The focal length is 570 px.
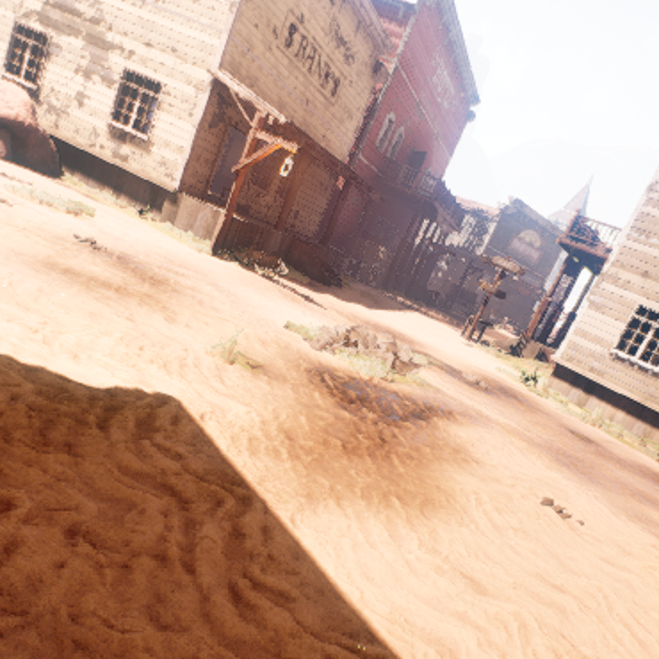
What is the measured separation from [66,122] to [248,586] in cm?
1760

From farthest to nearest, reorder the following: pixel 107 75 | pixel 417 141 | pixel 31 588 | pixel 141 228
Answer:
pixel 417 141, pixel 107 75, pixel 141 228, pixel 31 588

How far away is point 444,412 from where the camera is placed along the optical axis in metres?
8.27

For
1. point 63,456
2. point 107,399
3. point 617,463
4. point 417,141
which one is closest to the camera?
point 63,456

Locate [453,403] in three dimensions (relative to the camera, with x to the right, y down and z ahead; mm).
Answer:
(2025, 1238, 9122)

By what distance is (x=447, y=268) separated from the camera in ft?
149

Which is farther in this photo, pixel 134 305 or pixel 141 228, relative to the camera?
pixel 141 228

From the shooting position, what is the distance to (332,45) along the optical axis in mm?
20227

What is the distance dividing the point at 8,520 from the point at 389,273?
2713 centimetres

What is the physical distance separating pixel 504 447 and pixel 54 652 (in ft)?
21.6

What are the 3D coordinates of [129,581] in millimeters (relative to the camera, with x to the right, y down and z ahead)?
(-916, 1162, 2528)

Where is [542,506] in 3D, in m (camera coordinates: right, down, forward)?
(2.32, 1.94, 5.91)

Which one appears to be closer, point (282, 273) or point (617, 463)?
point (617, 463)

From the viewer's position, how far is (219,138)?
664 inches

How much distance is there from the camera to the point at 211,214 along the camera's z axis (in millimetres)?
15791

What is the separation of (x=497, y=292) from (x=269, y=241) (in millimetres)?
8827

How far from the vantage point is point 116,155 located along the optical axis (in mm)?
16776

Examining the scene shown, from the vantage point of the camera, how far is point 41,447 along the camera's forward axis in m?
3.29

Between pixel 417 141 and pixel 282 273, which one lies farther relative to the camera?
pixel 417 141

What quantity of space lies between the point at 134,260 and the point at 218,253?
488 centimetres

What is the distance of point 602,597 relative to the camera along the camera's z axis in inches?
169

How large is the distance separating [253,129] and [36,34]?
8.51 meters

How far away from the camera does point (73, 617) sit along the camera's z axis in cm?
222
